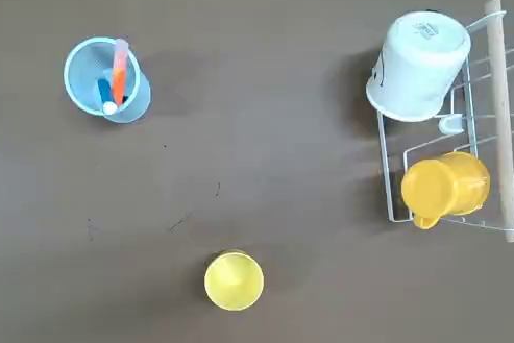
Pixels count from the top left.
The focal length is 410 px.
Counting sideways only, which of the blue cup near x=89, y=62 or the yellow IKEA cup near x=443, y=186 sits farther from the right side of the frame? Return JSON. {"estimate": "the blue cup"}
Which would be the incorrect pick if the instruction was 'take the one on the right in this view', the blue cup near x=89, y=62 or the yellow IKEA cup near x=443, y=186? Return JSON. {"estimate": "the blue cup"}
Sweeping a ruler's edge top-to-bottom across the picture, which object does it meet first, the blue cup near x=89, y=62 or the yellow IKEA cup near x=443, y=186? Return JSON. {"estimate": "the blue cup"}
